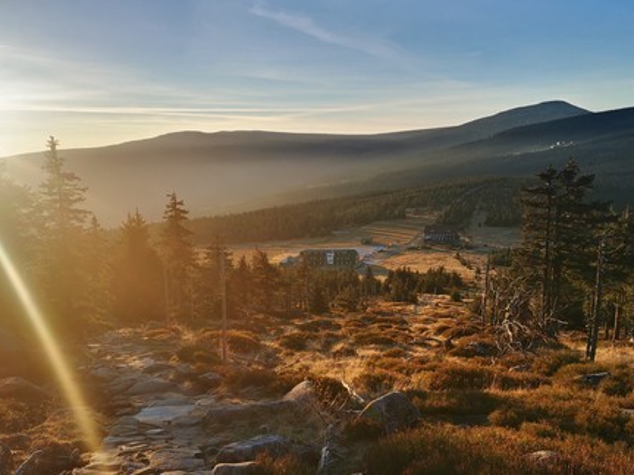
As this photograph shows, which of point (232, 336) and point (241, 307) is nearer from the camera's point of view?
point (232, 336)

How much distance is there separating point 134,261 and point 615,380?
139ft

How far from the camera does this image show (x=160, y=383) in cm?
1942

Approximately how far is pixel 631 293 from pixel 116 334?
147 feet

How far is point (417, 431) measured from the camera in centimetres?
1043

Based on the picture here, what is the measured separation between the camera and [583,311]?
52129 millimetres

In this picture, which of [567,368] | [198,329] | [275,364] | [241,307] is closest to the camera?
[567,368]

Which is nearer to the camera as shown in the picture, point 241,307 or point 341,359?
point 341,359

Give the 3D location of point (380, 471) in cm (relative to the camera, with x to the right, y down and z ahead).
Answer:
(122, 443, 908)

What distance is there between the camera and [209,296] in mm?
60908

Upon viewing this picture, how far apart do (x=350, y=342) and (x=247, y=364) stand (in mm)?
13283

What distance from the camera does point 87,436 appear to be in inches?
519

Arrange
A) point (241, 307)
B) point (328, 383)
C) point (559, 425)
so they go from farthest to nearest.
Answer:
1. point (241, 307)
2. point (328, 383)
3. point (559, 425)

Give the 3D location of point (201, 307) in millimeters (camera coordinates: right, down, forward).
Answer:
(-12564, 7685, 54219)

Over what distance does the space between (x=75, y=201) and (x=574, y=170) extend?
108 ft

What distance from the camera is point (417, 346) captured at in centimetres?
3605

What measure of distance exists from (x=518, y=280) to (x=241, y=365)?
1753 cm

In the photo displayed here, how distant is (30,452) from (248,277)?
159ft

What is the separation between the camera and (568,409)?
12.5 metres

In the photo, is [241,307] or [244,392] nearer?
[244,392]

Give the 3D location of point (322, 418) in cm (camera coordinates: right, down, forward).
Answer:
(16, 489, 1305)

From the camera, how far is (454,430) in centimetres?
1129

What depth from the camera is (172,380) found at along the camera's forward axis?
20.3m
